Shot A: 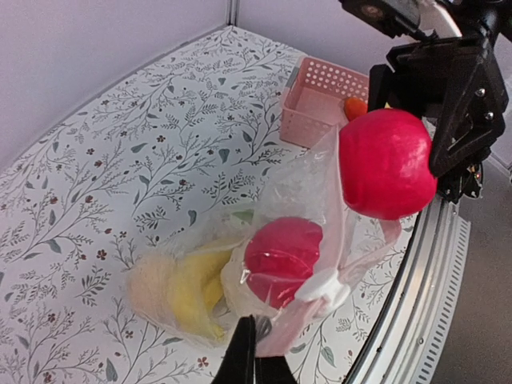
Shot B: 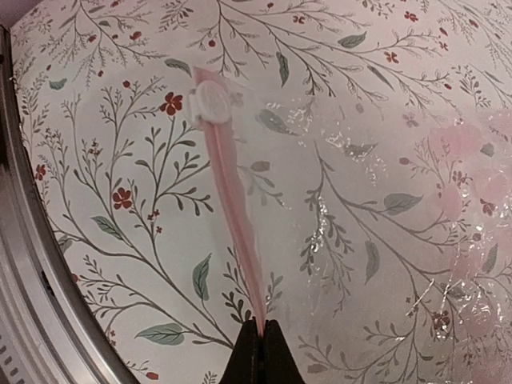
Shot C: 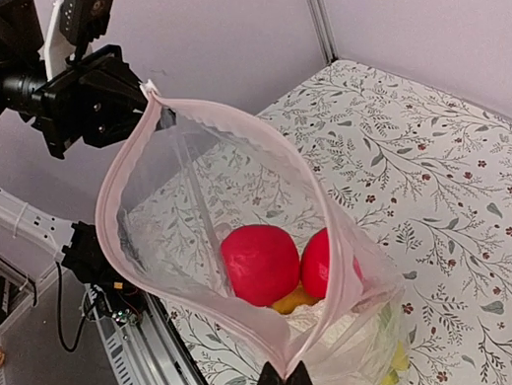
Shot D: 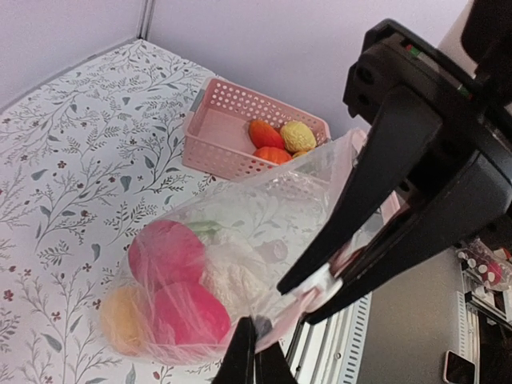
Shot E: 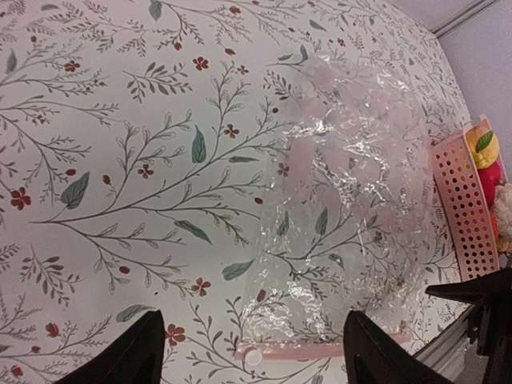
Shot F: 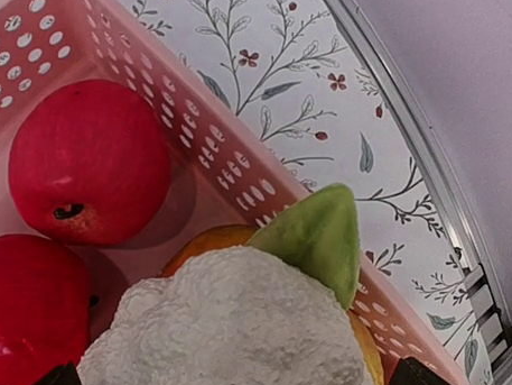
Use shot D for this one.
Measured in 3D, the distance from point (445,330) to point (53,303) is 769 mm.
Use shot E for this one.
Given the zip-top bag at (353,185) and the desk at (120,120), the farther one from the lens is the zip-top bag.
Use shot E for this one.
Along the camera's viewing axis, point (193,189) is 223 mm out.
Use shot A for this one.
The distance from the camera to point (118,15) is 482 mm.
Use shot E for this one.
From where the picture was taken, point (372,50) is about 396 mm away.
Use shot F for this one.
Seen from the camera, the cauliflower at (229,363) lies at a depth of 93 mm.
